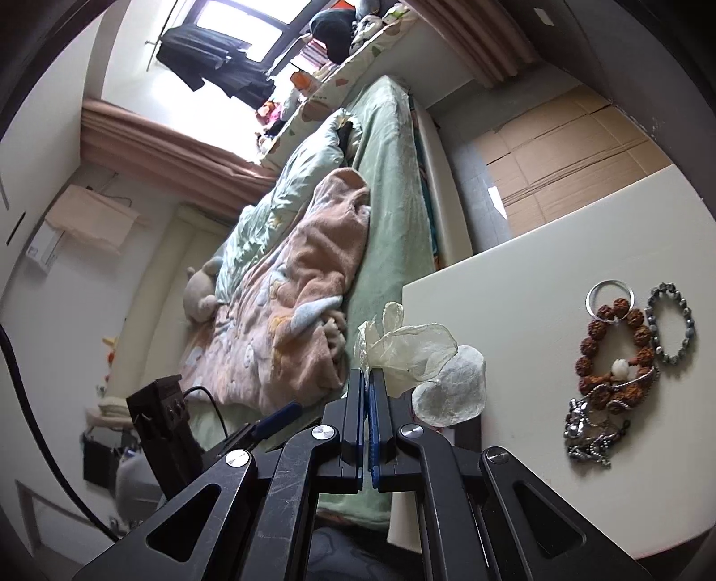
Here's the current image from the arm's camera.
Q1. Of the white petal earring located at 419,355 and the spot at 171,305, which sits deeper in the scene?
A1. the spot at 171,305

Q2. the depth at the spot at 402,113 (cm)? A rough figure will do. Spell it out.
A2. eighty-three centimetres

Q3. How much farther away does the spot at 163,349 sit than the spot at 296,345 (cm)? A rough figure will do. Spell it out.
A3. one hundred twenty-two centimetres

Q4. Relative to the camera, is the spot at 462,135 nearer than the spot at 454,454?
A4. nope

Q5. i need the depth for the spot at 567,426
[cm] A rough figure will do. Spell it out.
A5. seventeen centimetres

